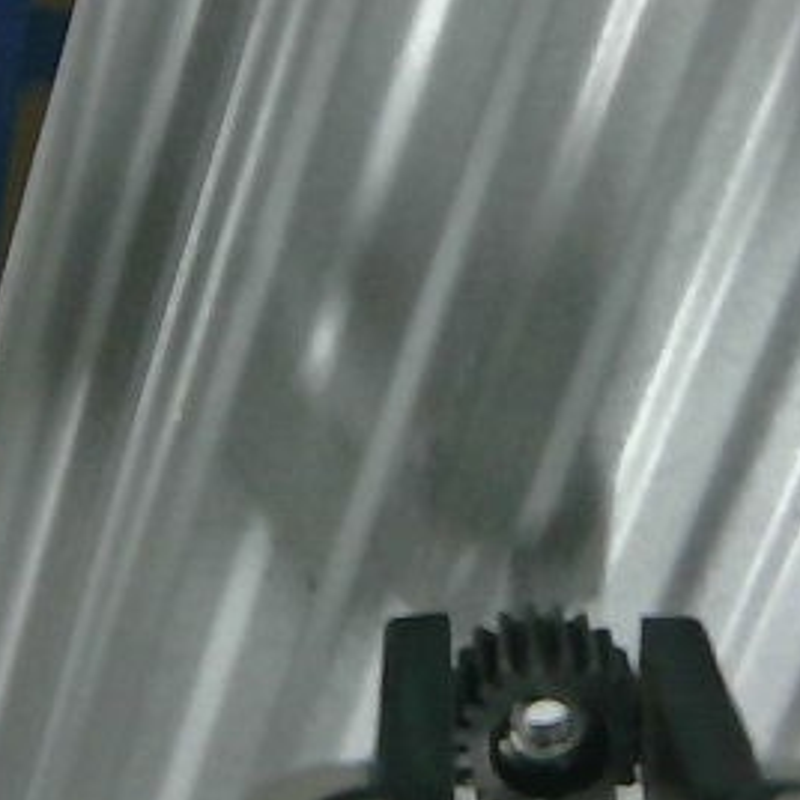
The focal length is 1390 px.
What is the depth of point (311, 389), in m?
0.163
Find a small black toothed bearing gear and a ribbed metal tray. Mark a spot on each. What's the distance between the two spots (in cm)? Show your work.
Small black toothed bearing gear: at (544, 685), depth ≈ 14.3 cm
Ribbed metal tray: at (723, 102), depth ≈ 15.4 cm
Offset across the image ≈ 6.4 cm
Depth offset = 15.4 − 14.3 = 1.1 cm
Straight-line distance = √(offset across the image² + depth offset²) = √(6.4² + 1.1²) = 6.5 cm
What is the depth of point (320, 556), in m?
0.168
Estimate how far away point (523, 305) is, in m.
0.160
